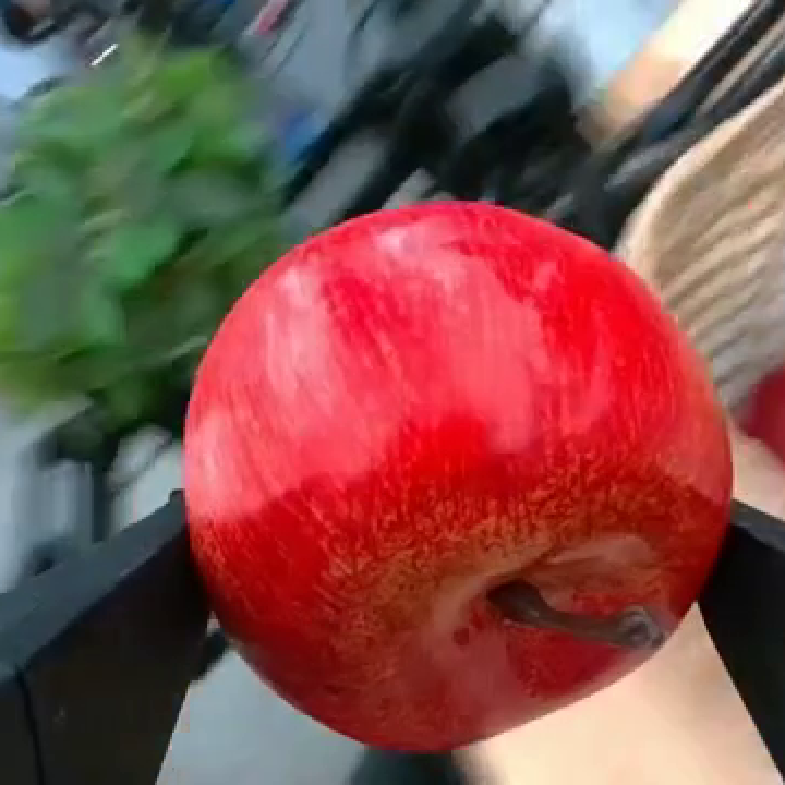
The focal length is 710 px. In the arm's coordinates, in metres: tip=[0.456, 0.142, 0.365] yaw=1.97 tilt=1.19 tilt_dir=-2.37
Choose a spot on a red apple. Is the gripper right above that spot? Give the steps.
Red apple: pixel (459, 439)
Going straight down, the gripper lands at: (463, 516)
Gap right in the image ≈ 0.020 m
Gap up in the image ≈ -0.011 m (as if seen from straight overhead; perspective puts the point's pixel above the landing spot)
Image right, in the arm's axes = (cos(yaw), sin(yaw)) = (cos(1.97), sin(1.97)) = (-0.389, 0.921)
Image up, in the arm's axes = (-sin(yaw), cos(yaw)) = (-0.921, -0.389)
Move = gap right × image right + gap up × image up = 0.020 × (-0.389, 0.921) + (-0.011) × (-0.921, -0.389) = (0.002, 0.023) m
New position = tip + move = (0.456, 0.142) + (0.002, 0.023) = (0.458, 0.165) m
Distance to move = √(0.002² + 0.023²) = 0.023 m
Lined up (within 0.02 m)? 0.023 ≥ 0.02, so no
